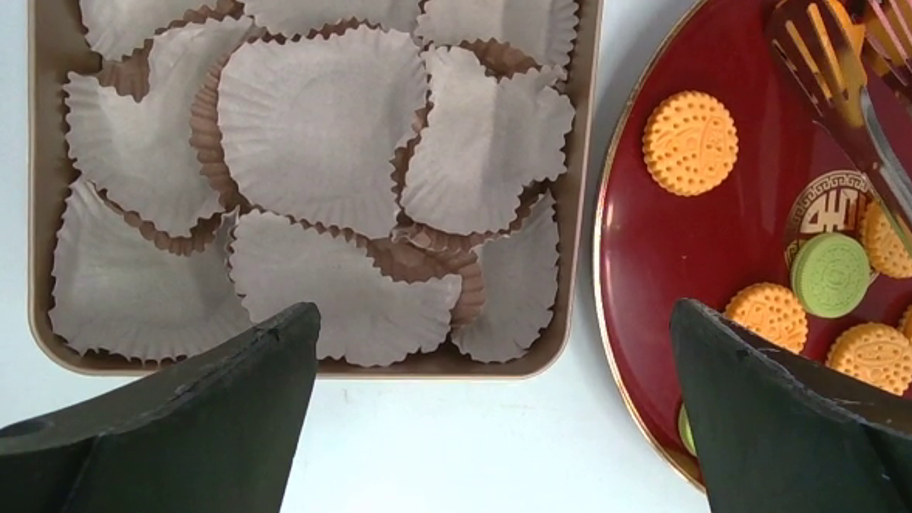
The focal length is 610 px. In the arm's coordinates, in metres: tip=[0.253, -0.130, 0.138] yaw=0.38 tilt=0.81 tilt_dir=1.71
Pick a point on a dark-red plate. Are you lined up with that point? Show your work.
Dark-red plate: at (666, 247)
Going straight down, the gripper lands at: (432, 260)
Error right in the picture: about 0.117 m
Error up in the picture: about 0.001 m
Picture right, in the arm's axes = (cos(yaw), sin(yaw)) = (cos(0.38), sin(0.38)) = (0.929, 0.371)
Picture up, in the arm's axes = (-sin(yaw), cos(yaw)) = (-0.371, 0.929)
Move = error right * picture right + error up * picture up = 0.117 * (0.929, 0.371) + 0.001 * (-0.371, 0.929) = (0.108, 0.044) m
Target = tip + move = (0.253, -0.130) + (0.108, 0.044) = (0.361, -0.086) m
Distance to move = sqrt(0.108^2 + 0.044^2) = 0.117 m
Lined up (within 0.02 m)? 0.117 >= 0.02, so no
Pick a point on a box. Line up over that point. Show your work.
Box: at (56, 45)
Going straight down, the gripper lands at: (432, 260)
Error right in the picture: about -0.126 m
Error up in the picture: about 0.078 m
Picture right, in the arm's axes = (cos(yaw), sin(yaw)) = (cos(0.38), sin(0.38)) = (0.929, 0.371)
Picture up, in the arm's axes = (-sin(yaw), cos(yaw)) = (-0.371, 0.929)
Move = error right * picture right + error up * picture up = -0.126 * (0.929, 0.371) + 0.078 * (-0.371, 0.929) = (-0.146, 0.026) m
Target = tip + move = (0.253, -0.130) + (-0.146, 0.026) = (0.107, -0.104) m
Distance to move = sqrt((-0.146)^2 + 0.026^2) = 0.148 m
Lined up before moving (within 0.02 m)? 0.148 >= 0.02, so no
